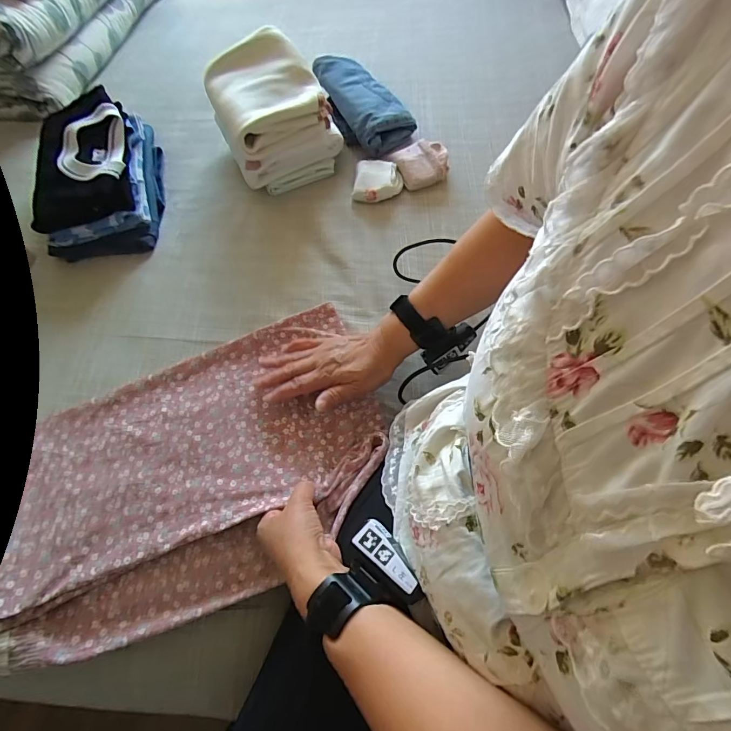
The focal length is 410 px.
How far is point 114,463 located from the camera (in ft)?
1.541

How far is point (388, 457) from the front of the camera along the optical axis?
1.447ft

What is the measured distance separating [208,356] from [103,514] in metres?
0.209

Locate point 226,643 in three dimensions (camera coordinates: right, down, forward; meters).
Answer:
(-0.151, 0.303, 0.449)

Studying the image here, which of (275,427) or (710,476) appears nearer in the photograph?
(710,476)

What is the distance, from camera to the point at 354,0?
108.2 centimetres

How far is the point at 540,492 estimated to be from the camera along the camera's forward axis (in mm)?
179

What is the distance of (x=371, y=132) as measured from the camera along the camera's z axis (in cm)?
67.9

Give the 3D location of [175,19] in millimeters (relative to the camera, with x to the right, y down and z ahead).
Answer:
(-491, -894, 1064)

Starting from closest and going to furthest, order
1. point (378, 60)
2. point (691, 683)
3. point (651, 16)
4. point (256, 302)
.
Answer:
point (691, 683) < point (651, 16) < point (256, 302) < point (378, 60)

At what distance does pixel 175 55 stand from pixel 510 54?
0.774 m

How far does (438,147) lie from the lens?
27.11 inches

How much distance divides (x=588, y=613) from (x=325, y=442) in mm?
355

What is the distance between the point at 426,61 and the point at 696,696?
3.481 ft

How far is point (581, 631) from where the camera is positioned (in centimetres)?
16.8

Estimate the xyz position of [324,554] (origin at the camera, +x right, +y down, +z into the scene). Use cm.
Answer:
(-3.7, 16.8, 36.7)

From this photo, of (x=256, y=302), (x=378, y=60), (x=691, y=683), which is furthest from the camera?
(x=378, y=60)

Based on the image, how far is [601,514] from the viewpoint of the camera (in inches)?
6.29

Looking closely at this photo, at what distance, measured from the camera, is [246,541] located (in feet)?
1.476

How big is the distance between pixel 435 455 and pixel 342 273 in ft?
1.139

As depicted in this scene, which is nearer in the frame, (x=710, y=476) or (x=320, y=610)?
(x=710, y=476)

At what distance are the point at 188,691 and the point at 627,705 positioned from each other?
1.548ft

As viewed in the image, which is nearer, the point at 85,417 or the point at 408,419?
the point at 408,419
